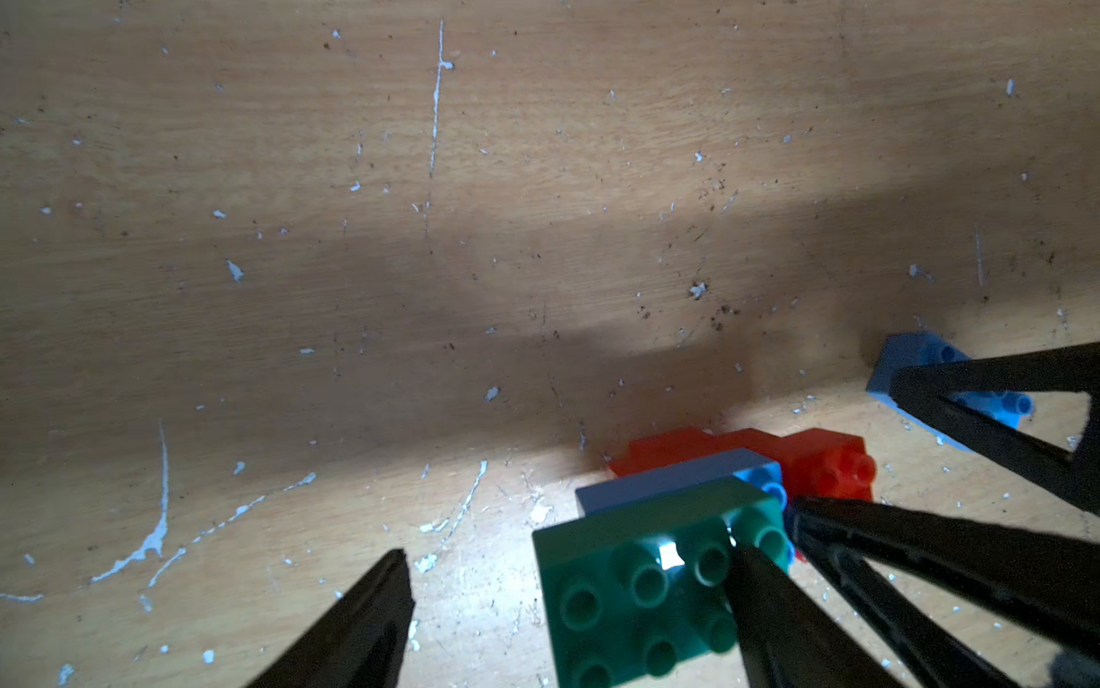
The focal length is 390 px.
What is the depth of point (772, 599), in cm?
6.9
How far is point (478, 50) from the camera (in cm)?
15.5
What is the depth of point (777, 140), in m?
0.177
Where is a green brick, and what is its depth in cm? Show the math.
Position in the image: (632, 617)
Endpoints: (546, 616), (792, 549)
Span in the image = √((792 - 546)² + (616 - 549)²) = 255 px
Physical span ≈ 5.6 cm
Depth = focal length × physical span / span in the image = 390 × 5.6 / 255 = 8.6 cm
